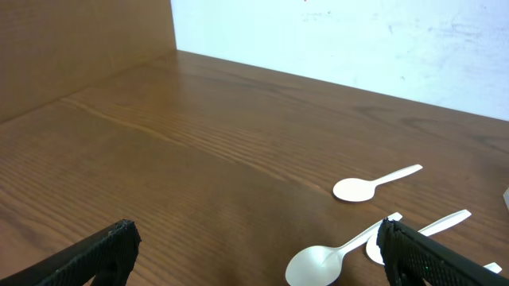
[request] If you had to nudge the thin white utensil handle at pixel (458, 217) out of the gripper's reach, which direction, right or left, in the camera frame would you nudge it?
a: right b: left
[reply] a
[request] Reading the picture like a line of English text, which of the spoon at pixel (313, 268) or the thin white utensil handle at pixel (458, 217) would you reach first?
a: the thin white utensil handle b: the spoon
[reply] b
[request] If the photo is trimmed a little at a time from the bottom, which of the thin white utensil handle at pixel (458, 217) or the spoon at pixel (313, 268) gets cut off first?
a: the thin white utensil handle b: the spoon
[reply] b
